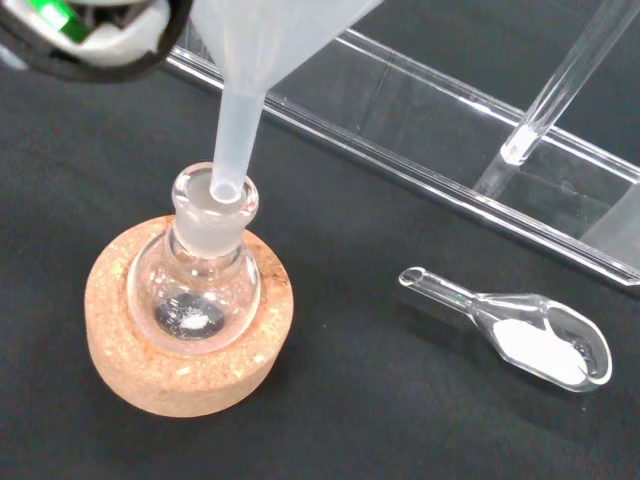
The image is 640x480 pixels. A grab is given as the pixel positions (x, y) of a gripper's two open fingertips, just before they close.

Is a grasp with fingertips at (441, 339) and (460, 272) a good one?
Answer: Yes

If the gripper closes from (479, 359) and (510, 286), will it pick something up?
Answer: Yes

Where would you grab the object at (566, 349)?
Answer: [[493, 364], [504, 291]]

